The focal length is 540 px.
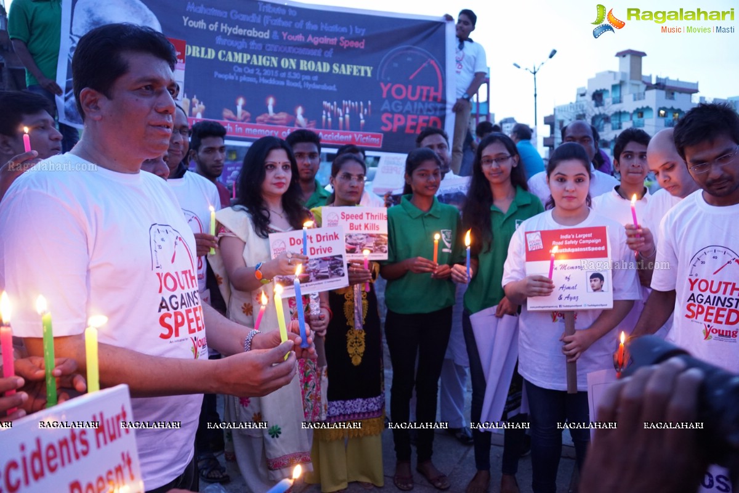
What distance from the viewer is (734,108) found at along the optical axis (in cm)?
286

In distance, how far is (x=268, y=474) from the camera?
362cm

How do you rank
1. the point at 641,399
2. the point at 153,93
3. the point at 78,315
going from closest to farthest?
1. the point at 641,399
2. the point at 78,315
3. the point at 153,93

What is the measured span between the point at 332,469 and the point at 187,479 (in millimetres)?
2057

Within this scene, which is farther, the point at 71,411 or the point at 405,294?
the point at 405,294

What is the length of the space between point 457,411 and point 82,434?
13.5ft

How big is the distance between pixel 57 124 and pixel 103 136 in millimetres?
4372

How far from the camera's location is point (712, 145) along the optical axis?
8.56 ft

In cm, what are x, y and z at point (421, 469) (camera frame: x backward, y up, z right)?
(-412, -171, 40)

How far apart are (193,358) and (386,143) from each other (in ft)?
17.3

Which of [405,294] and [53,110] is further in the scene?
[405,294]

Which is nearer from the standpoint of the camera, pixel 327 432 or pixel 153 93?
pixel 153 93

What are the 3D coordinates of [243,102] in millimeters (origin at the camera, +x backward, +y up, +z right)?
(-6238, 1671, -1463)

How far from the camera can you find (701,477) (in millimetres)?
803

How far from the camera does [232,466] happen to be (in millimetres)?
4277

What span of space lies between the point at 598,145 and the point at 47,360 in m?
5.88

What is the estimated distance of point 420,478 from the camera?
4109 millimetres

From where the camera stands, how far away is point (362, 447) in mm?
3998

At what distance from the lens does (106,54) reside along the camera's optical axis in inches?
70.1

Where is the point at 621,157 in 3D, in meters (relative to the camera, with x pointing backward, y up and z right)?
(-4.45, 0.74, 2.08)

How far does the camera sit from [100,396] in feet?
3.84

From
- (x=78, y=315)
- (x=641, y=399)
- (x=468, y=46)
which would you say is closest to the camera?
(x=641, y=399)

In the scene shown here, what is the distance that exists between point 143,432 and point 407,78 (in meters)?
5.88
